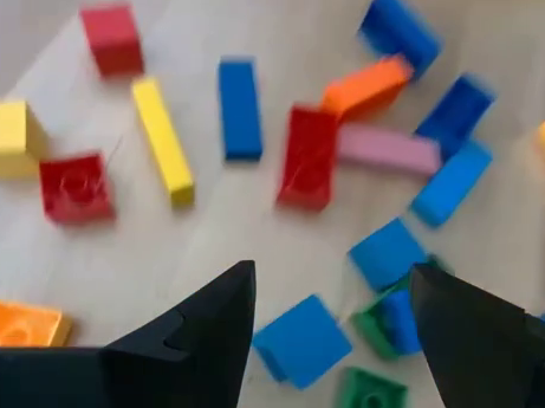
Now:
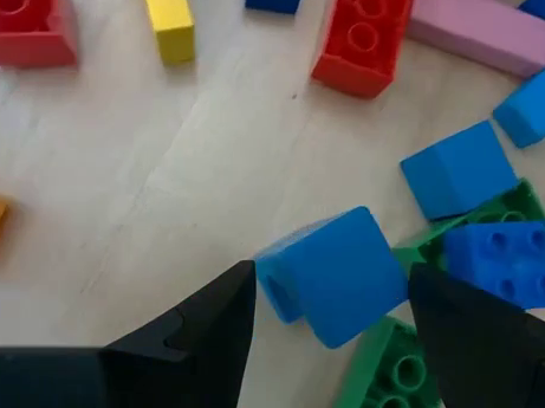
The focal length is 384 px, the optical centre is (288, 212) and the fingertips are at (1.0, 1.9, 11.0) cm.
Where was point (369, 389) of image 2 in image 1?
out of view
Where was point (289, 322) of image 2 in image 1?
[280, 381]
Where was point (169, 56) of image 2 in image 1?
[177, 202]
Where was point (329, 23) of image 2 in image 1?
[283, 166]
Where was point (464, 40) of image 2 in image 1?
[376, 163]
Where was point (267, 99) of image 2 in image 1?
[247, 221]
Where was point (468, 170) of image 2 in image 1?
[391, 253]
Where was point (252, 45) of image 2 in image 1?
[232, 184]
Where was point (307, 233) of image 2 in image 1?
[281, 314]
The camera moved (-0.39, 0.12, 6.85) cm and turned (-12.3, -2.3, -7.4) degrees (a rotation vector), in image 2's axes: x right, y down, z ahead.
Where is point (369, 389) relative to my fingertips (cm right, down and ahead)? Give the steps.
Match in image 1: out of view, so can't triangulate
Depth ~ 14.6 cm
Right of the camera = (x - centre x) * depth / focal length = (369 - 288) * 14.6 / 384 = 3.1 cm
Down from the camera = (y - centre y) * depth / focal length = (389 - 212) * 14.6 / 384 = 6.7 cm
Offset = (right, down, depth) - fingertips = (3.1, 6.7, 14.6) - (1.0, 1.9, 11.0) = (2.1, 4.8, 3.6) cm
Between the fingers? no
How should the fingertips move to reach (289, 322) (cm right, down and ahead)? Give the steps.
Match in image 1: (280, 381)
Lens distortion: small
Corrected for the turn = (280, 381) rotated by (12.3, 2.3, 7.4) degrees = (280, 289)
Parallax in y = 289 - 322 = -33 px
Pixels from centre = 289 - 212 = 77 px
Depth = (focal length * move down - pixels from centre * move ahead) / parallax = (384 * 0.12 - 77 * 6.85) / (-33) = (46.08 - 527.45) / (-33) = -481.37 / (-33) = 14.6 cm
Right of the camera = (x - centre x) * depth / focal length = (289 - 288) * 14.6 / 384 = 0.0 cm
Down from the camera = (y - centre y) * depth / focal length = (322 - 212) * 14.6 / 384 = 4.2 cm
Offset = (right, down, depth) - fingertips = (0.0, 4.2, 14.6) - (1.0, 1.9, 11.0) = (-1.0, 2.3, 3.6) cm
Between the fingers? no
